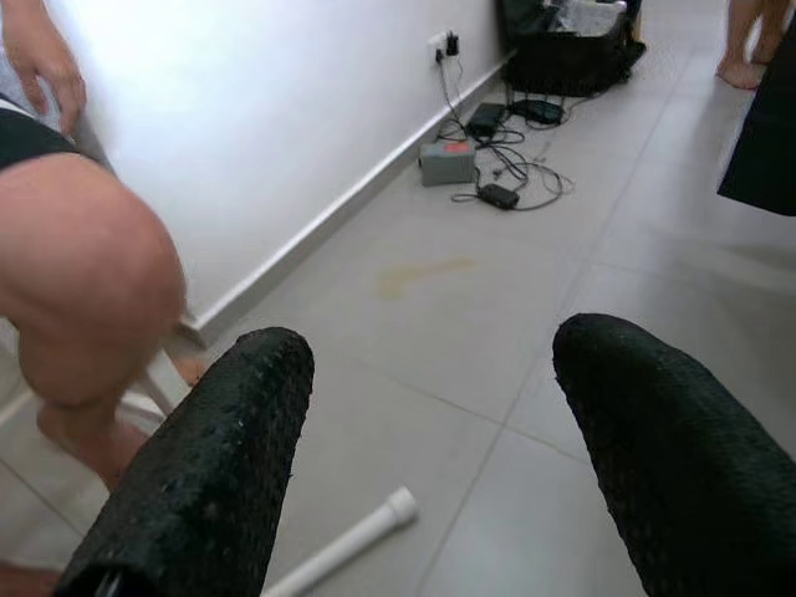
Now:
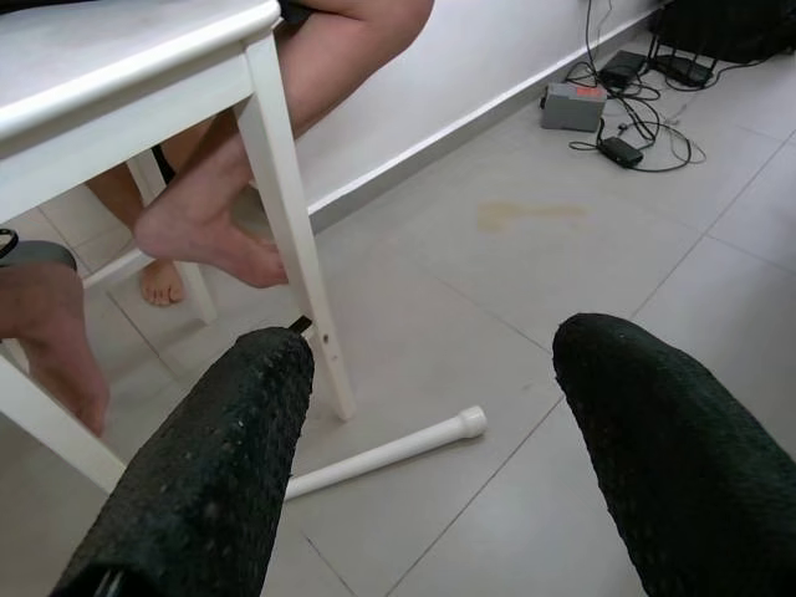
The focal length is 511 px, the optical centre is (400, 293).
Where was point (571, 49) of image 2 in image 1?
[435, 110]
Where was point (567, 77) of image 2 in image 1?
[439, 135]
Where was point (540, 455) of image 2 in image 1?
[477, 522]
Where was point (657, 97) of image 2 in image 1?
[522, 139]
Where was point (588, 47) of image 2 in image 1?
[451, 106]
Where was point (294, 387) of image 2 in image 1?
on the gripper
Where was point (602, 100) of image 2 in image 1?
[471, 152]
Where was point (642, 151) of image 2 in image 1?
[517, 191]
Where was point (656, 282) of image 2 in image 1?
[554, 316]
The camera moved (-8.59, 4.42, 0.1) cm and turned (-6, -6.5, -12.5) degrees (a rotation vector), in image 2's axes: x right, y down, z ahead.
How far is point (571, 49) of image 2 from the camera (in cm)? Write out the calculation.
Same point in image 1: (435, 110)
Lens distortion: small
With the camera's turn undone = (435, 110) rotated by (6, 6.5, 12.5) degrees = (544, 63)
Parallax in x = 544 - 571 = -27 px
Pixels from centre = 544 - 400 = 144 px
Depth = (focal length · move right - pixels from centre · move ahead) / parallax = (511 · (-8.59) - 144 · 0.1) / (-27) = (-4389.49 - 14.4) / (-27) = -4403.89 / (-27) = 163.1 cm
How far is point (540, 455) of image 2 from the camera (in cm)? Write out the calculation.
Same point in image 1: (477, 522)
Lens distortion: small
With the camera's turn undone = (477, 522) rotated by (6, 6.5, 12.5) degrees = (488, 481)
Parallax in x = 488 - 540 = -52 px
Pixels from centre = 488 - 400 = 88 px
Depth = (focal length · move right - pixels from centre · move ahead) / parallax = (511 · (-8.59) - 88 · 0.1) / (-52) = (-4389.49 - 8.8) / (-52) = -4398.29 / (-52) = 84.6 cm
